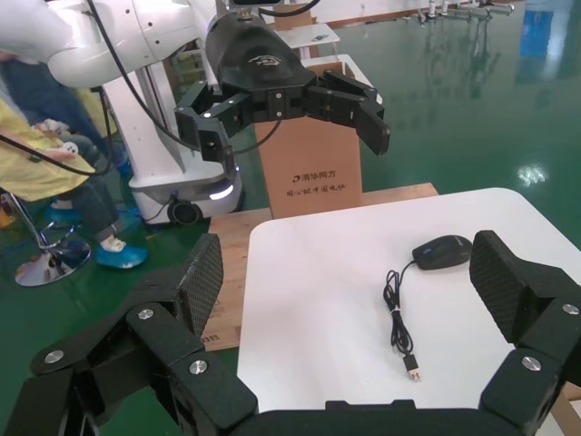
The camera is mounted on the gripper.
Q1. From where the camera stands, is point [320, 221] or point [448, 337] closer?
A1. Point [448, 337].

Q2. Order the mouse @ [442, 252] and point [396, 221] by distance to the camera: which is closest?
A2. The mouse @ [442, 252].

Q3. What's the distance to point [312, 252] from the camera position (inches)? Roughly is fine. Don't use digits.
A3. Thirty inches.

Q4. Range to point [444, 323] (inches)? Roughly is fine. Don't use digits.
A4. Twenty-two inches.

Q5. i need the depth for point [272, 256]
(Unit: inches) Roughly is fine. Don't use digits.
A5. Thirty inches.

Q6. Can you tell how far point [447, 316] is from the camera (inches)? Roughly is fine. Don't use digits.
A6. Twenty-three inches.

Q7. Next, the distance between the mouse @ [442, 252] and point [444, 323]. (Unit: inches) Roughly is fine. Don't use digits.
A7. Six inches.

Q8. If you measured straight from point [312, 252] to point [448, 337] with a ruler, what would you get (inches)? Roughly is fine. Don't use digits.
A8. Twelve inches.

